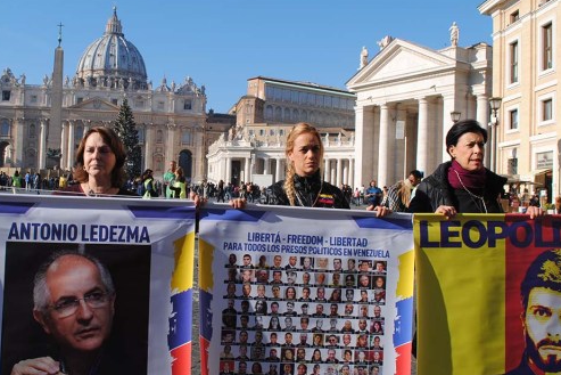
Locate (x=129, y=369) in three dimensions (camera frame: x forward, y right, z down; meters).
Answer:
(3.05, -0.78, 0.94)

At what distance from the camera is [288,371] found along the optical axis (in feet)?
10.3

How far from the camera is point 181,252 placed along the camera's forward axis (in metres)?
3.21

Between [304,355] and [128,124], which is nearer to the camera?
[304,355]

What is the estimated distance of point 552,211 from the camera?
2649cm

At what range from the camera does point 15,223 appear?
121 inches

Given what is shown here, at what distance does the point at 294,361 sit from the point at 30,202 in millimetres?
1609

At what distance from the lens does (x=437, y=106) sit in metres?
48.4

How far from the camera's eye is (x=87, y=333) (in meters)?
3.02

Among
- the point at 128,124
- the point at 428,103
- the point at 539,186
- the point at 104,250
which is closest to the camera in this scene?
the point at 104,250

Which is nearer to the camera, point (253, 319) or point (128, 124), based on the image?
point (253, 319)

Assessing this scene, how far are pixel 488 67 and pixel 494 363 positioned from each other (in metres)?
44.2

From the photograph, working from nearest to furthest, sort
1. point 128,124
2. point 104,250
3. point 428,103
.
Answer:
point 104,250 → point 428,103 → point 128,124

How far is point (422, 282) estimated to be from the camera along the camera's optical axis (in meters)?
3.33

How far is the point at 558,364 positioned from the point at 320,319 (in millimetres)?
1435

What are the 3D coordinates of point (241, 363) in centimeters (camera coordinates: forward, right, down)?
(312, -20, 92)

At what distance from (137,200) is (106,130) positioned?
0.56m

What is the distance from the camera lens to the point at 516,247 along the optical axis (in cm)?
351

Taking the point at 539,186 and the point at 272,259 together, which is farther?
the point at 539,186

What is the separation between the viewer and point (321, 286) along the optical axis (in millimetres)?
3212

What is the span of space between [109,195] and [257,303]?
3.40 ft

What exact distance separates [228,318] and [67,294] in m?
0.83

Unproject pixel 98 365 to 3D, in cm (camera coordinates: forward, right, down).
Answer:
(302, -93, 90)
